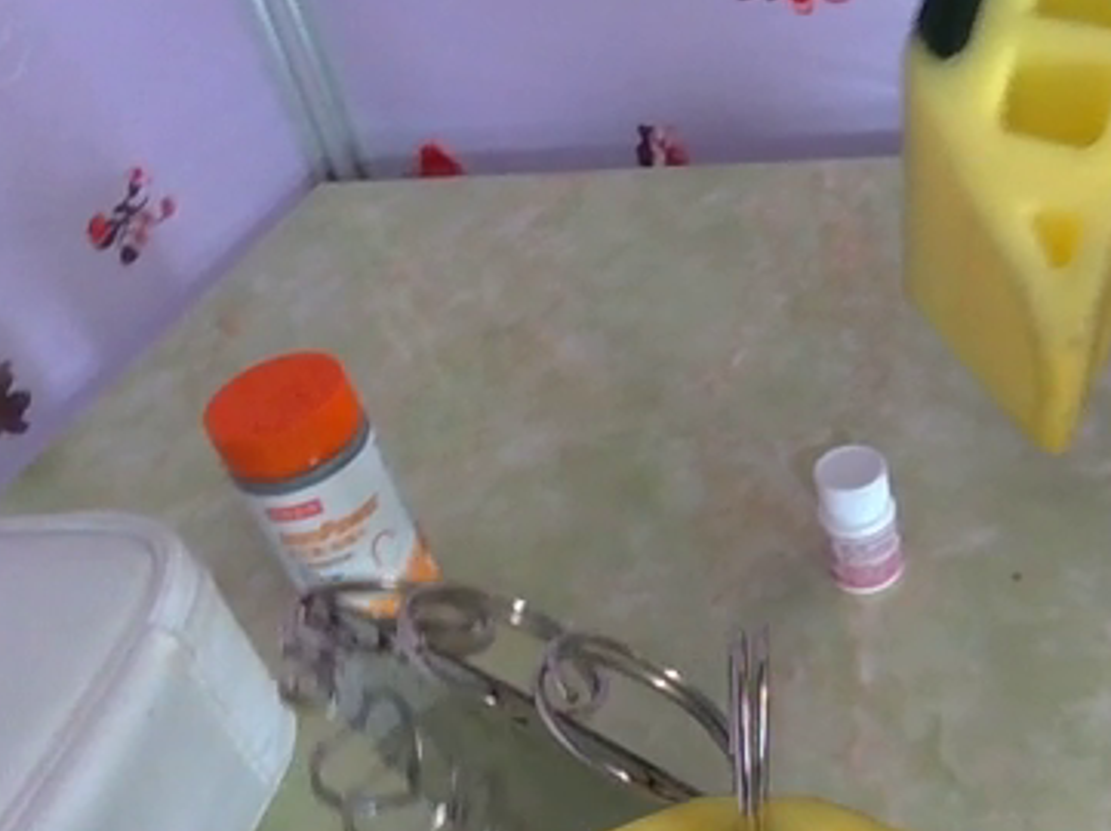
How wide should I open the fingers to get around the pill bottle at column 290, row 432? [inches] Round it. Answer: ~2 in
